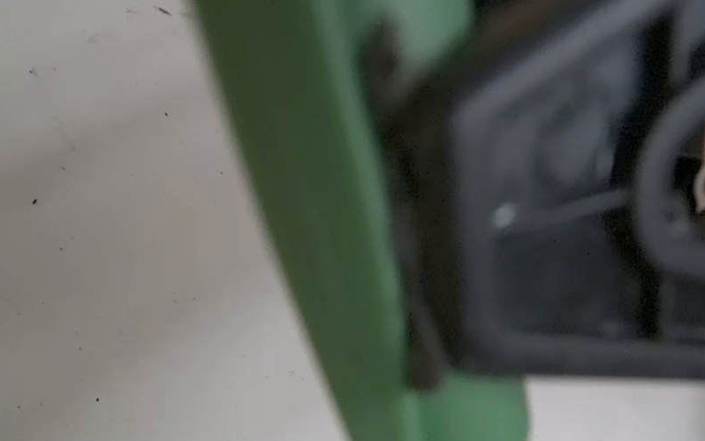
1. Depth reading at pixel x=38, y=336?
Close to 30.2 centimetres.
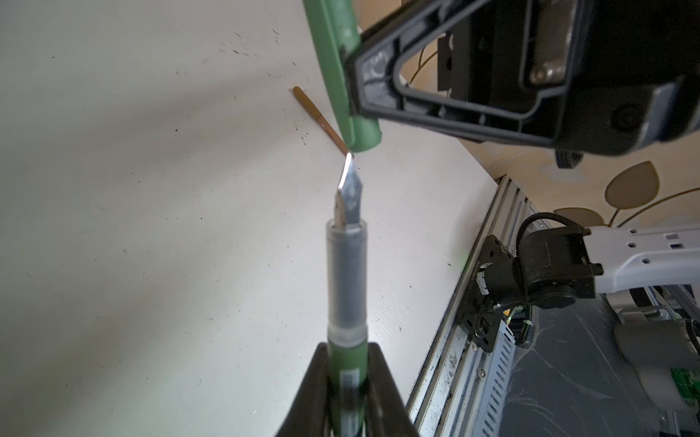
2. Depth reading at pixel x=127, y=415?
Close to 19.0 centimetres.
